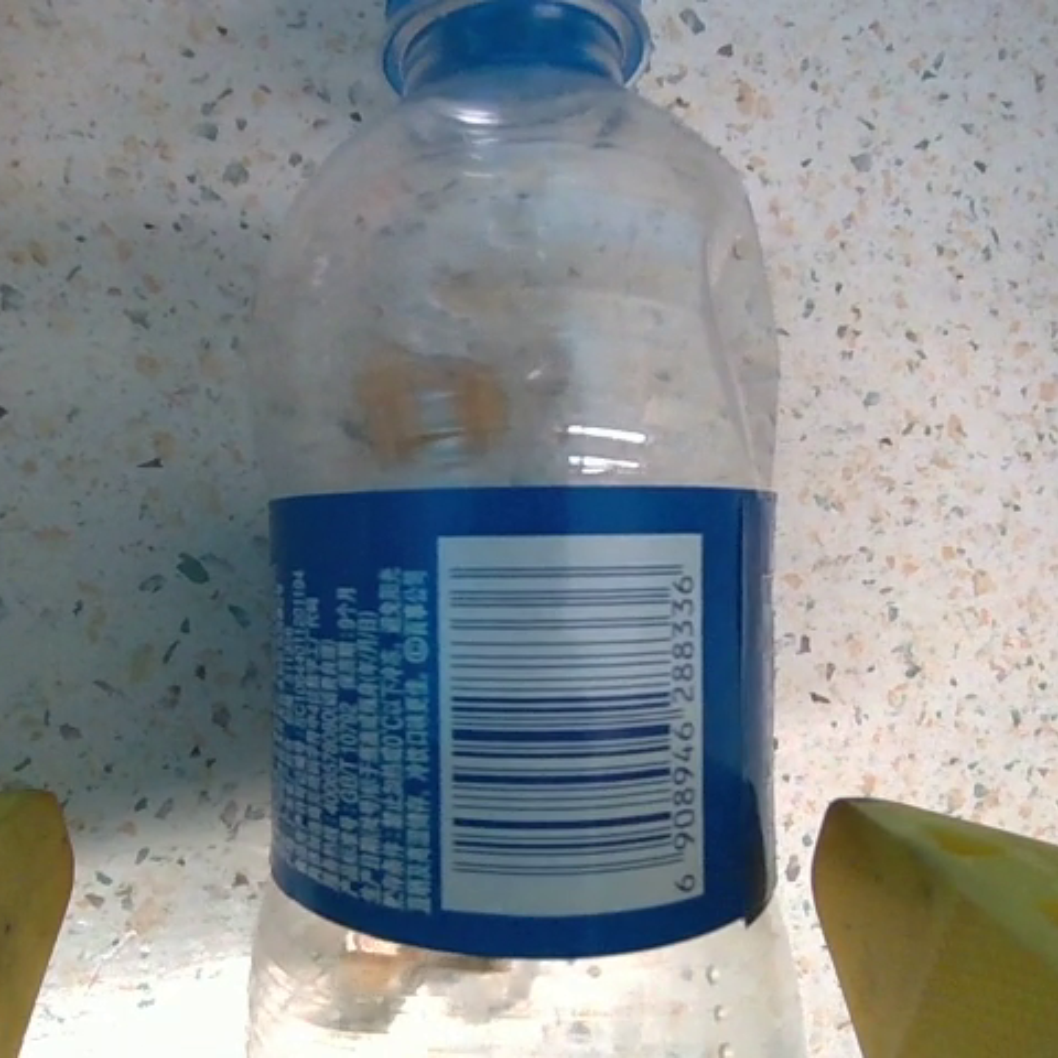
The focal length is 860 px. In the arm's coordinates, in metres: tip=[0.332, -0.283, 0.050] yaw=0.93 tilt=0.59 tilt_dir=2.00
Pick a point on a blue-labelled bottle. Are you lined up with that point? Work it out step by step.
Blue-labelled bottle: pixel (439, 893)
Where the gripper would land: (439, 842)
Gap right in the image ≈ -0.005 m
Gap up in the image ≈ 0.000 m
Image right, in the arm's axes = (cos(yaw), sin(yaw)) = (cos(0.93), sin(0.93)) = (0.598, 0.802)
Image up, in the arm's axes = (-sin(yaw), cos(yaw)) = (-0.802, 0.598)
Move = gap right × image right + gap up × image up = -0.005 × (0.598, 0.802) + 0.000 × (-0.802, 0.598) = (-0.003, -0.004) m
Target = tip + move = (0.332, -0.283) + (-0.003, -0.004) = (0.329, -0.287) m
Length of the move = √((-0.003)² + (-0.004)²) = 0.005 m
Lined up (within 0.02 m)? 0.005 < 0.02, so yes
